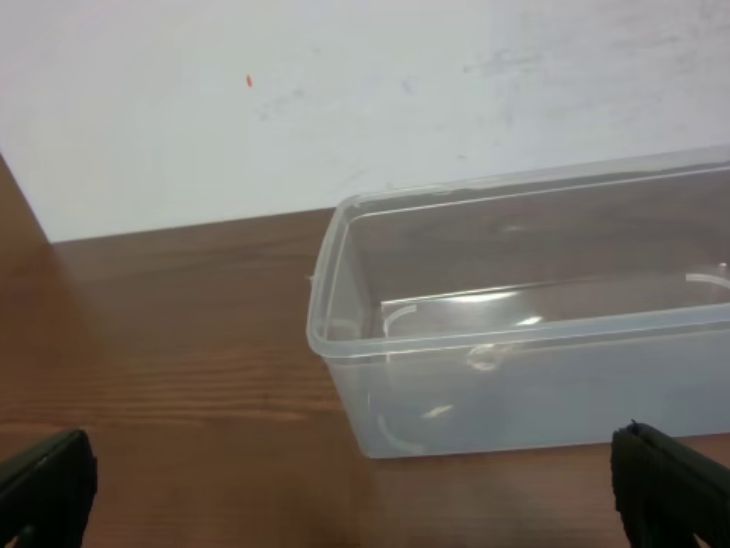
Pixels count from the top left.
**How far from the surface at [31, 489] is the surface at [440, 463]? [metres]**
0.244m

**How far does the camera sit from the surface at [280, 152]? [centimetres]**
59.3cm

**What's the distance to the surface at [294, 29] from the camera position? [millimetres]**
519mm

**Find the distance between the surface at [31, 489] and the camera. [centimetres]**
7.2cm

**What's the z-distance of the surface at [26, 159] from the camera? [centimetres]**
62.7cm

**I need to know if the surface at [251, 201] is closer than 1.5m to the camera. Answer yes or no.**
Yes

